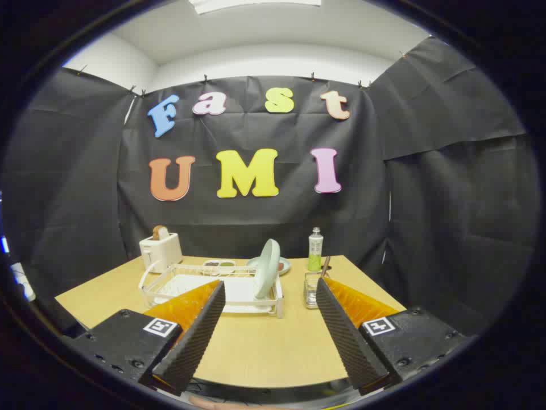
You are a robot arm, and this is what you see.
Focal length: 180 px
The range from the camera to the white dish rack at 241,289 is 55.1cm.
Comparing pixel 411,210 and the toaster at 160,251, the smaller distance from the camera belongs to the toaster at 160,251.
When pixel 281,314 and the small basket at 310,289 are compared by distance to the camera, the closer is pixel 281,314.
